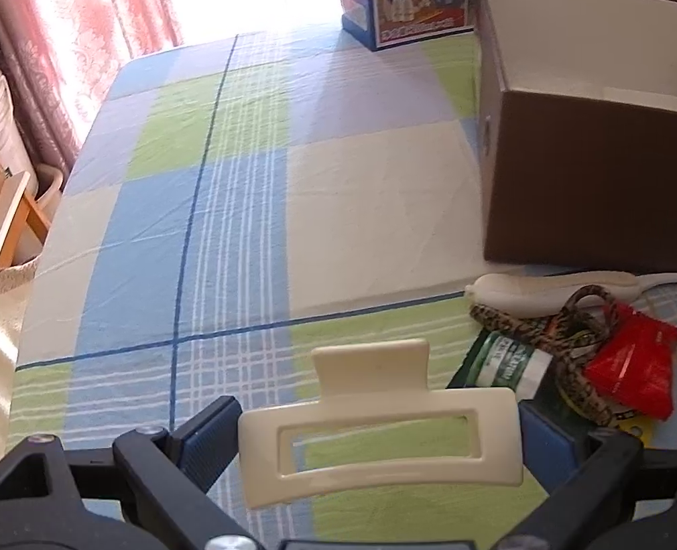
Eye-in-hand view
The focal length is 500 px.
(1) How far is the spot at pixel (126, 5) from me, looking through this camera in cm? Answer in JSON.
Solution: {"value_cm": 120.5}
(2) Estimate the camera's range to the spot at pixel (18, 39). I need it in cm. Answer in JSON.
Solution: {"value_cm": 111.3}
(3) Tell me if the spot at pixel (644, 295) is farther away than the spot at pixel (22, 113). Answer in JSON.
Solution: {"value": false}
(4) Is it the spot at pixel (142, 21) or the spot at pixel (471, 500) that's farther from the camera? Answer in JSON.
Solution: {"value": "spot at pixel (142, 21)"}
(5) From the camera, how far is the spot at pixel (282, 130) in cm? Answer in JSON.
Solution: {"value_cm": 42.3}
(6) The spot at pixel (22, 113) and the spot at pixel (282, 130): distance in cm? Answer in JSON.
Solution: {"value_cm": 132.5}
